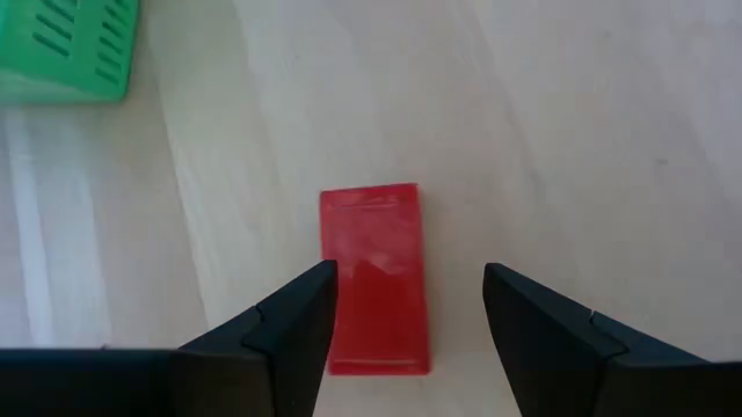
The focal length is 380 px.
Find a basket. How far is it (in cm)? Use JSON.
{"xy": [65, 36], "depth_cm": 14.7}
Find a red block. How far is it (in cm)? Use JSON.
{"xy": [372, 225], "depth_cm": 12.4}
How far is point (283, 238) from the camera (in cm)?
15.0
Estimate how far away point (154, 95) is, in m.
0.176
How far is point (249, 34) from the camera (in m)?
0.167
